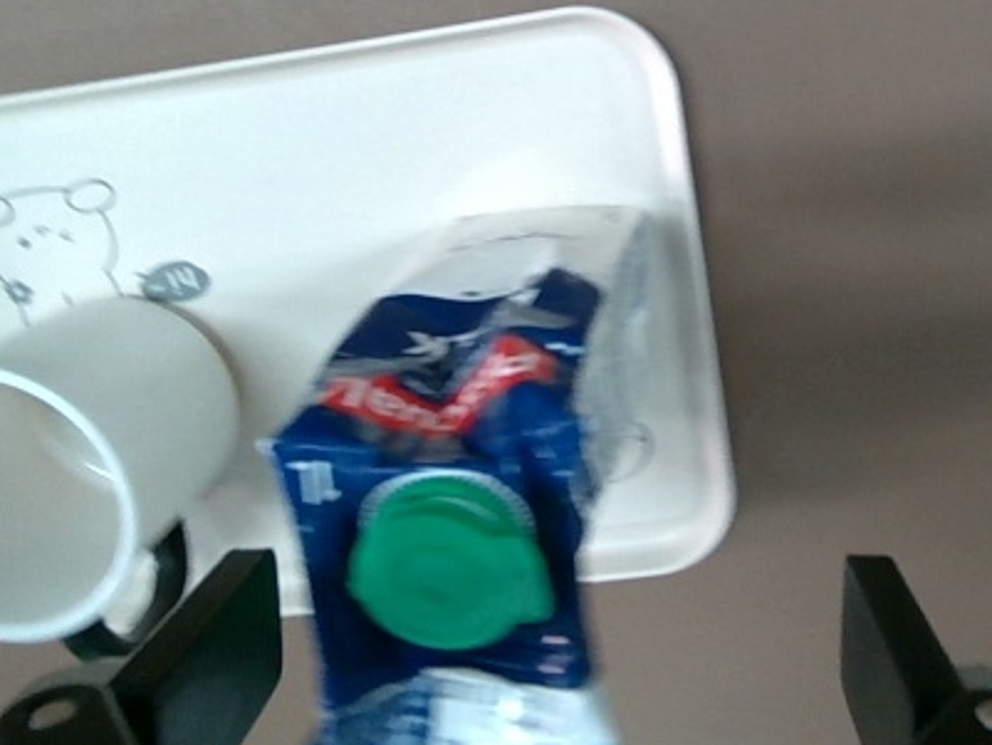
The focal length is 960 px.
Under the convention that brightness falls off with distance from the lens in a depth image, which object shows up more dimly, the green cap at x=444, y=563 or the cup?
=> the cup
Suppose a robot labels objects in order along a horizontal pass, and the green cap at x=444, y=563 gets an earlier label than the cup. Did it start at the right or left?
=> right
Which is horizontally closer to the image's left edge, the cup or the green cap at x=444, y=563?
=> the cup
